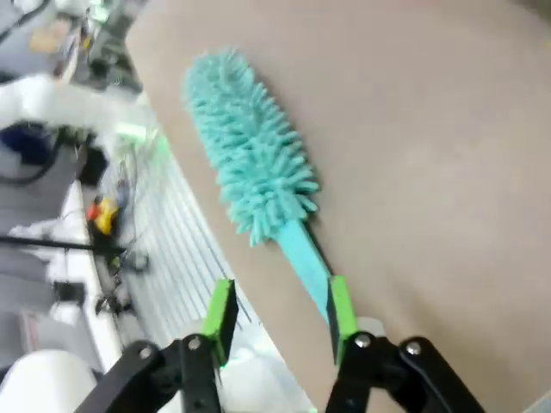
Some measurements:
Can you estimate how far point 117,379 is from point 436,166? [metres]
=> Straight line: 0.270 metres.
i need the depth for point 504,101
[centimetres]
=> That's 20.8 centimetres.
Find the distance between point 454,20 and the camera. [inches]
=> Its depth is about 9.3 inches.
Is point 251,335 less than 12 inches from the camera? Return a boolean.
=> False
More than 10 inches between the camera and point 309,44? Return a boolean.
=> True
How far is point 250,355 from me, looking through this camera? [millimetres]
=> Somewhere near 485 millimetres.
